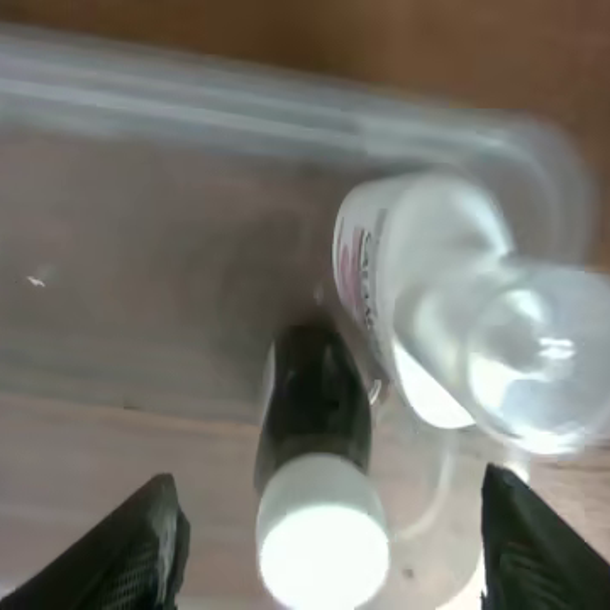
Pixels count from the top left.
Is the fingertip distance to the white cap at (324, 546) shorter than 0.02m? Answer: No.
